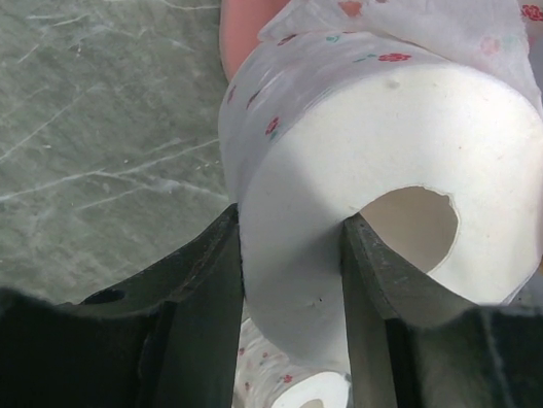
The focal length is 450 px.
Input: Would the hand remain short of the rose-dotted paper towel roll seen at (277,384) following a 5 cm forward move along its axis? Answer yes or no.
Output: no
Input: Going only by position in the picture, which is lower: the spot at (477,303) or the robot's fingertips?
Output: the spot at (477,303)
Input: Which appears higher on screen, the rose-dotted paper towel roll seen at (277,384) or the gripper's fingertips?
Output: the gripper's fingertips
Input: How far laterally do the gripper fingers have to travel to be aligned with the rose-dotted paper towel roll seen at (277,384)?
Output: 3.5 cm left
